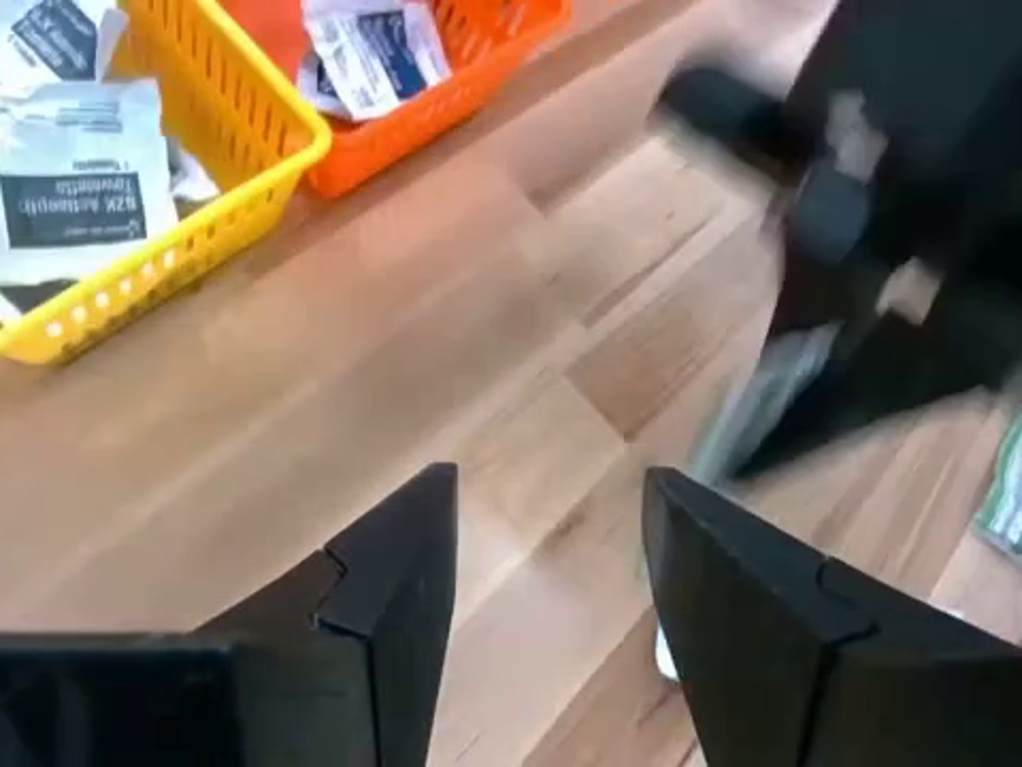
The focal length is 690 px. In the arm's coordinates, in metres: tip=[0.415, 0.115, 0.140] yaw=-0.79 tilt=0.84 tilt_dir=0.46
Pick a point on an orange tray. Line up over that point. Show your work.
Orange tray: at (363, 145)
Where the gripper would land: (393, 611)
Gap right in the image ≈ -0.029 m
Gap up in the image ≈ 0.137 m
Image right, in the arm's axes = (cos(yaw), sin(yaw)) = (cos(-0.79), sin(-0.79)) = (0.704, -0.710)
Image up, in the arm's axes = (-sin(yaw), cos(yaw)) = (0.710, 0.704)
Move = gap right * image right + gap up * image up = -0.029 * (0.704, -0.710) + 0.137 * (0.710, 0.704) = (0.077, 0.117) m
Goal = tip + move = (0.415, 0.115) + (0.077, 0.117) = (0.492, 0.232) m
Distance to move = sqrt(0.077^2 + 0.117^2) = 0.140 m
Lined up before moving (within 0.02 m)? 0.140 >= 0.02, so no
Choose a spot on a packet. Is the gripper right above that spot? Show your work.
Packet: at (375, 39)
Where the gripper would land: (393, 611)
Gap right in the image ≈ -0.026 m
Gap up in the image ≈ 0.206 m
Image right, in the arm's axes = (cos(yaw), sin(yaw)) = (cos(-0.79), sin(-0.79)) = (0.704, -0.710)
Image up, in the arm's axes = (-sin(yaw), cos(yaw)) = (0.710, 0.704)
Move = gap right * image right + gap up * image up = -0.026 * (0.704, -0.710) + 0.206 * (0.710, 0.704) = (0.128, 0.163) m
Goal = tip + move = (0.415, 0.115) + (0.128, 0.163) = (0.543, 0.278) m
Distance to move = sqrt(0.128^2 + 0.163^2) = 0.207 m
Lined up (within 0.02 m)? 0.207 >= 0.02, so no
